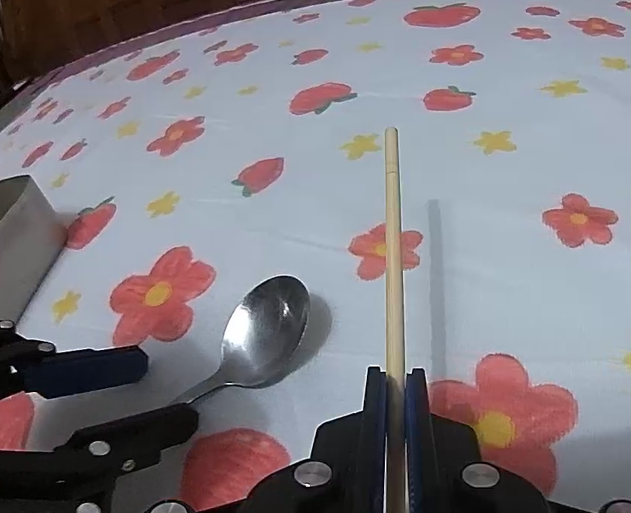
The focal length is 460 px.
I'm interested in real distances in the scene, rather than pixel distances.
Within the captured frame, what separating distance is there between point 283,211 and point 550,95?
0.631 ft

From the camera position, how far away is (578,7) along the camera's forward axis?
37.8 centimetres

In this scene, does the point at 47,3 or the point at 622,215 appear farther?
the point at 47,3

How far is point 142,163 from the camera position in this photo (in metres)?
0.357

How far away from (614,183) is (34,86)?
1899 millimetres

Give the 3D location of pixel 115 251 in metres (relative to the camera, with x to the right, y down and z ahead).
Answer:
(-0.131, -0.004, 0.282)

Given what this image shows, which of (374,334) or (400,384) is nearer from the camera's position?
(400,384)

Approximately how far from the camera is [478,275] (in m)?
0.189

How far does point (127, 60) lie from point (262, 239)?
0.587 metres

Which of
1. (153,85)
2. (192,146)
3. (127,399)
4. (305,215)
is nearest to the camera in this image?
(127,399)

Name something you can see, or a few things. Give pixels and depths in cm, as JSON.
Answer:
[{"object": "pale wooden chopstick", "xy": [395, 290], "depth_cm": 14.2}]

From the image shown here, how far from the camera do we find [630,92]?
253mm

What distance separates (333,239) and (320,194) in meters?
0.038

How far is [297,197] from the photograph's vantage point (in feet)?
0.857

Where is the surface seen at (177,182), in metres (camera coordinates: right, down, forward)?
(-0.099, -0.052, 0.316)

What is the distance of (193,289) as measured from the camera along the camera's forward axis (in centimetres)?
23.5

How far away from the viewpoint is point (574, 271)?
17.4 centimetres

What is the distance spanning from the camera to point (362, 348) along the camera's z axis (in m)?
0.181
